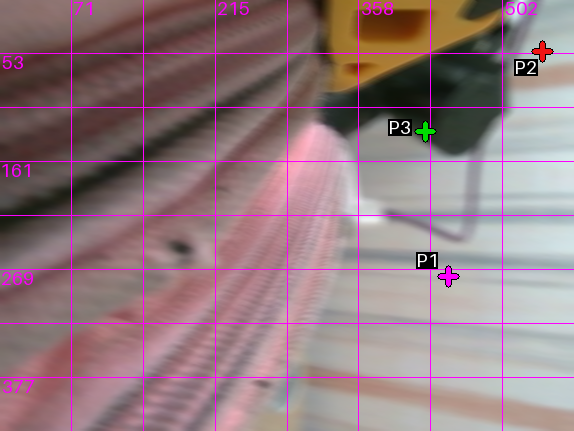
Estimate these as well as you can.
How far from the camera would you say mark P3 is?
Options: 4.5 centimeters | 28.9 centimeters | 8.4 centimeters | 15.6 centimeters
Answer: 28.9 centimeters
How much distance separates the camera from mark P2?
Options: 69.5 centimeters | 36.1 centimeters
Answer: 69.5 centimeters
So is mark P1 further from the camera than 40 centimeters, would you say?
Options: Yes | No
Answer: Yes
